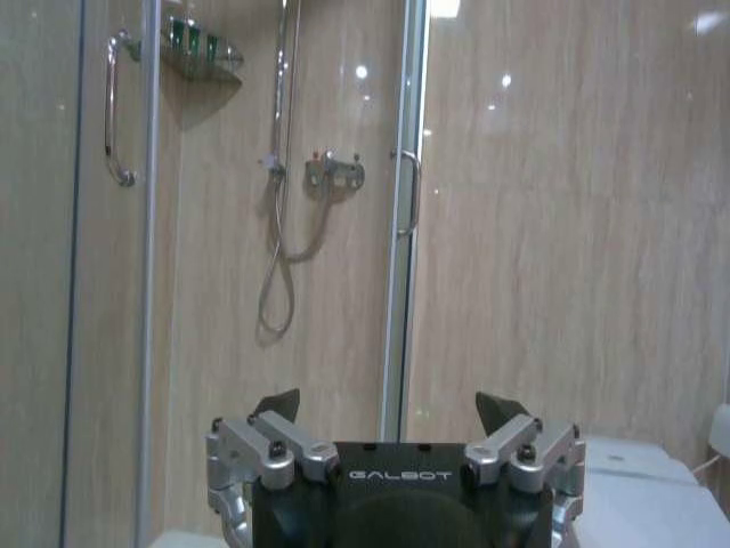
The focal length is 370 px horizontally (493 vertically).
From the camera, how far is the spot at column 632, row 86?
Answer:
Roughly 1.29 m.
dist the spot at column 632, row 86 to the spot at column 252, row 304?
Answer:
Estimated: 1.44 m.
How far does the spot at column 157, row 478 lie from the point of view of this shot?
Answer:
I'd estimate 1.25 m.
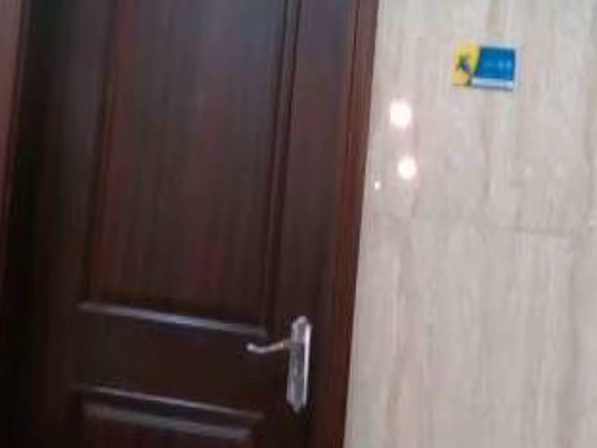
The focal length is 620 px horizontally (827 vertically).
From the camera, how far is the spot at column 104, row 121?
Answer:
Roughly 1.45 m.
dist the spot at column 159, row 163 to the spot at column 96, row 330?
Answer:
Estimated: 0.31 m.
How far does the spot at column 159, row 163 lie from the point of view of this shot?
Answer:
I'd estimate 1.42 m.
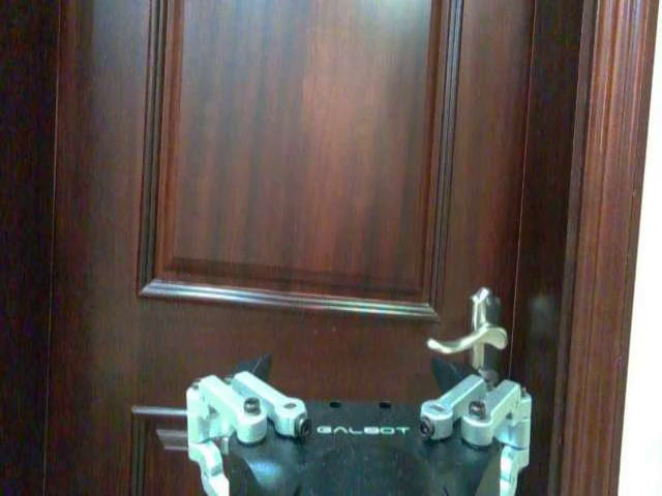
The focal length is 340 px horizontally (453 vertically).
From the camera, how far is the spot at column 190, row 158?
Answer:
Roughly 0.48 m.
dist the spot at column 344, row 174 to the spot at column 190, row 158?
Answer:
Estimated: 0.22 m.
How far does the spot at column 344, row 174 lie from the point of view of this shot?
Answer:
I'd estimate 0.50 m.
